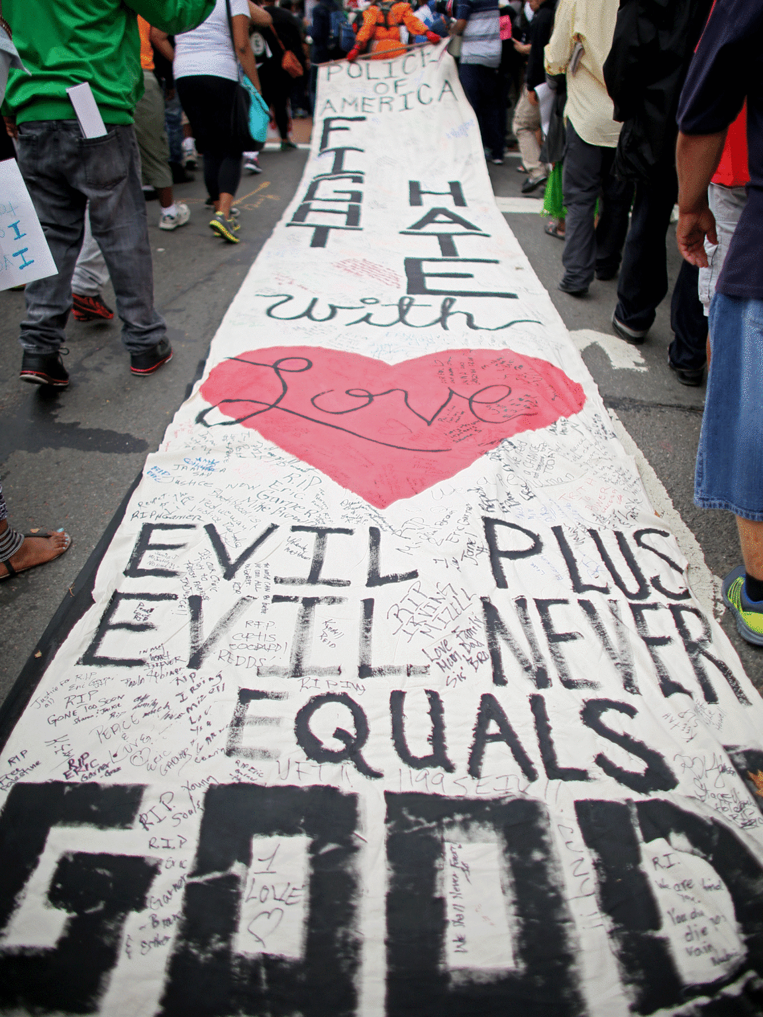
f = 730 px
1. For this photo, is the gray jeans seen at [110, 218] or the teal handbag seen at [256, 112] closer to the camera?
the gray jeans
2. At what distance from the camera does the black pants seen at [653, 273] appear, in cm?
287.4 cm
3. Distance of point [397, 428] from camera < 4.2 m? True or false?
true
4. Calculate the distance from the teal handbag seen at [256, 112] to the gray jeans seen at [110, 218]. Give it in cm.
175.6 cm
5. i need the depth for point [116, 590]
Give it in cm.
187.6 cm
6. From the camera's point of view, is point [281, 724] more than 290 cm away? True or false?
false
